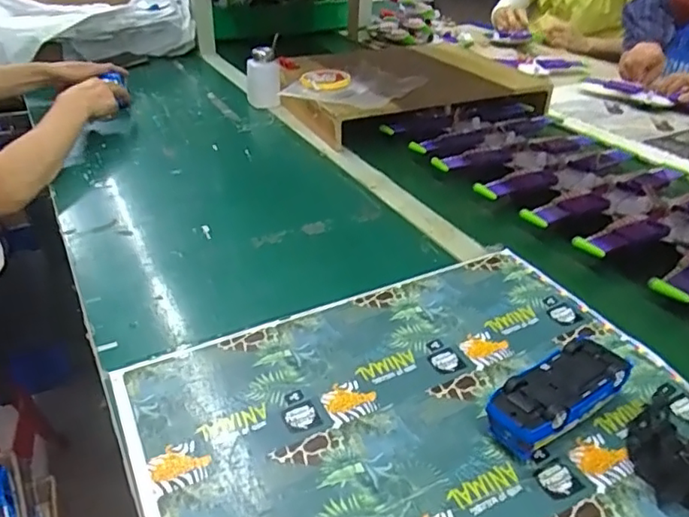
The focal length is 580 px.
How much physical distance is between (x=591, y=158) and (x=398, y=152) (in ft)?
0.98

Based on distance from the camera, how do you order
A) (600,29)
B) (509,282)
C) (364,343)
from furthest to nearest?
(600,29) → (509,282) → (364,343)

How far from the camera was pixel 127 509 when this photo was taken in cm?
143.8

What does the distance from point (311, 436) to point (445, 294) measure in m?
0.23

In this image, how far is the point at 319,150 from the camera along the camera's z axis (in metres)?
0.95

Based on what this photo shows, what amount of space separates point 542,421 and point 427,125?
667 mm

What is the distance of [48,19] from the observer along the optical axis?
4.381 feet

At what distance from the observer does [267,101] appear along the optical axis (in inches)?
45.28

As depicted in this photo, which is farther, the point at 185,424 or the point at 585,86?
the point at 585,86

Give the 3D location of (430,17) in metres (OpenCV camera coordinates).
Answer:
(0.232, -0.646, 1.565)

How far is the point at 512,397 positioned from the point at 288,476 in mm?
181

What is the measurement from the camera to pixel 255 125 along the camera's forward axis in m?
1.05

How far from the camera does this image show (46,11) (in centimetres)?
136.7

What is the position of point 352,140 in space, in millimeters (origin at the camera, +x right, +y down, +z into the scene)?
(14, -194, 963)

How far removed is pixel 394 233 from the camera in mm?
730

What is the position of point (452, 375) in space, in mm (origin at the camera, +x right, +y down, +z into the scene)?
(98, 106, 528)

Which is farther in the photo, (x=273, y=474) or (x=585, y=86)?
(x=585, y=86)

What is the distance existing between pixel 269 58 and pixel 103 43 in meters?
0.50

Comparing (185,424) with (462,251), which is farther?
(462,251)

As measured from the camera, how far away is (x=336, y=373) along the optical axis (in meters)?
0.53

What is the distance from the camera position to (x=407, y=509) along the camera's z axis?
41.5cm

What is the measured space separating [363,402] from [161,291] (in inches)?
10.58

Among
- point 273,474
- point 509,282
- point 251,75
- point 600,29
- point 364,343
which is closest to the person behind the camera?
point 273,474
